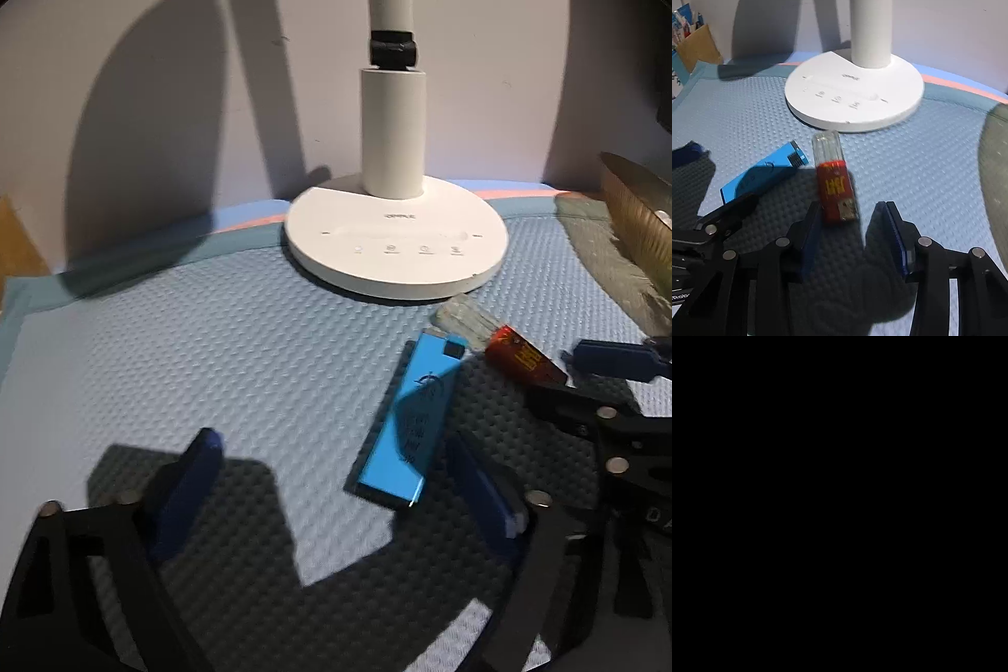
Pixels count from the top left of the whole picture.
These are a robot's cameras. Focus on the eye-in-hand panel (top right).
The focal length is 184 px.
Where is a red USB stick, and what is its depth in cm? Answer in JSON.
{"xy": [836, 190], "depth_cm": 12.4}
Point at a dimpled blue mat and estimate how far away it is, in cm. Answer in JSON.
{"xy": [922, 163], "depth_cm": 14.1}
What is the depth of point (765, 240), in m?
0.115
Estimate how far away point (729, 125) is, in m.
0.181
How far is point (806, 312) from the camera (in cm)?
8.7
